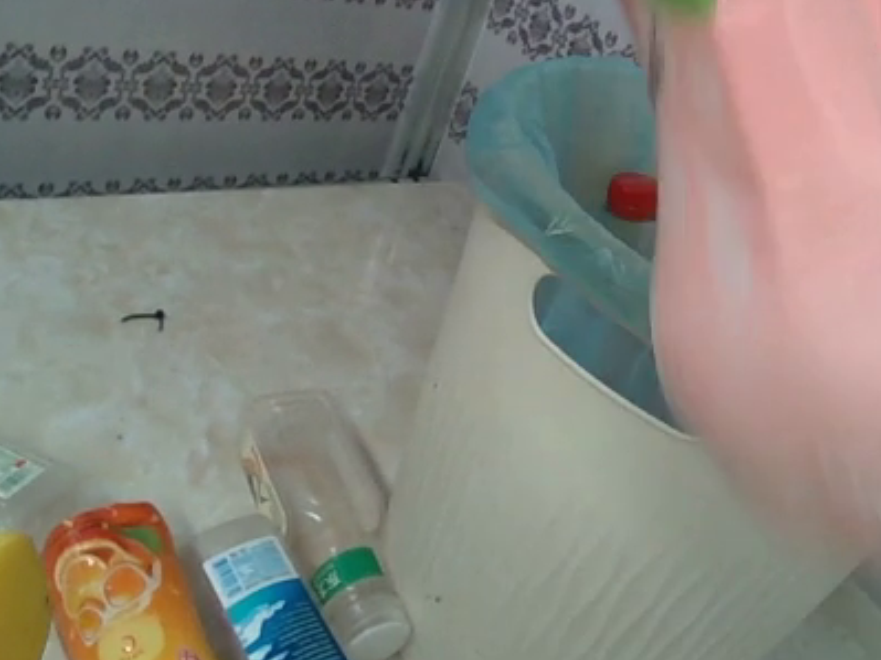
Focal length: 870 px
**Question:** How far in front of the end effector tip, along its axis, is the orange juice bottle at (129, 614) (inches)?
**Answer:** about 8.1 in

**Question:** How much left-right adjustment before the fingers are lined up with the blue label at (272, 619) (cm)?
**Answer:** left by 9.4 cm

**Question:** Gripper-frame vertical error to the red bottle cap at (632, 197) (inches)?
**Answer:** down by 4.6 in

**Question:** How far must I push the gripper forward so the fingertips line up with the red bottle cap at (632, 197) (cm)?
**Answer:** about 38.7 cm

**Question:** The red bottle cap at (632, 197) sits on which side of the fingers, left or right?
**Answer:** right

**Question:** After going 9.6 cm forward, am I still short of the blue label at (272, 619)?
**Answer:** yes

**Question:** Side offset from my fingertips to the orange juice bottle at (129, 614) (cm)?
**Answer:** left by 15.2 cm

